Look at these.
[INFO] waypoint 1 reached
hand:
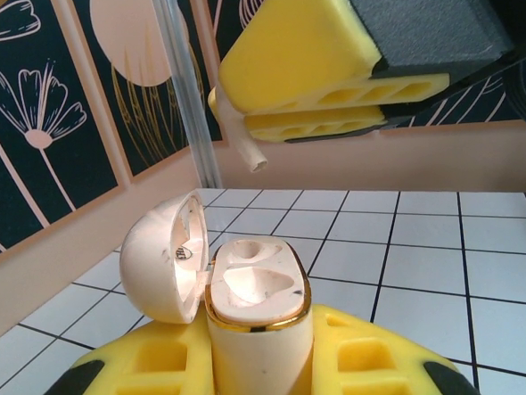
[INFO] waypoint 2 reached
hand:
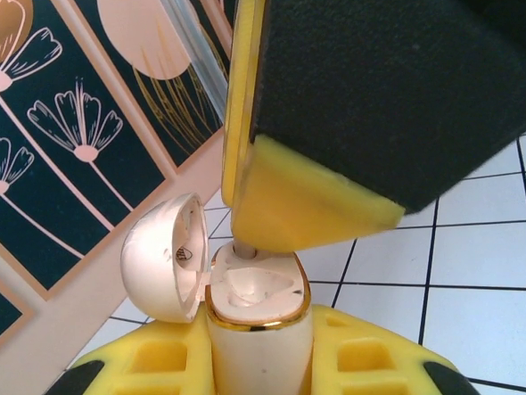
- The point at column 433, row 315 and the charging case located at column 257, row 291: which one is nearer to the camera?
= charging case located at column 257, row 291
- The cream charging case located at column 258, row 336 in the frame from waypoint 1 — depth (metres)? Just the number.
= 0.062
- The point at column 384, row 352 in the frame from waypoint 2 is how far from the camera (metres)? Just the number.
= 0.068
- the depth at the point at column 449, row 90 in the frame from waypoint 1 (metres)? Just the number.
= 0.124
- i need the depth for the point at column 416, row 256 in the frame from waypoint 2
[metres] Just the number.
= 0.429
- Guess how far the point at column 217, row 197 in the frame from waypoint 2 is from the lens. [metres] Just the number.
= 0.835
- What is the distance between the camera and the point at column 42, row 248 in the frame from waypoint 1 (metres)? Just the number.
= 0.560
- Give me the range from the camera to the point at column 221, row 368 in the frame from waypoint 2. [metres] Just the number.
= 0.067
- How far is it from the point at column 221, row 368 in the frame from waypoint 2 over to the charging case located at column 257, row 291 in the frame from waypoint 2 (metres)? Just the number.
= 0.017
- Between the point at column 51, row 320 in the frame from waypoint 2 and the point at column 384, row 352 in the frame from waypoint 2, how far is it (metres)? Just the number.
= 0.600
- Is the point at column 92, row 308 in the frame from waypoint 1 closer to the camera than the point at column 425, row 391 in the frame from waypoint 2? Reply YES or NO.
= NO
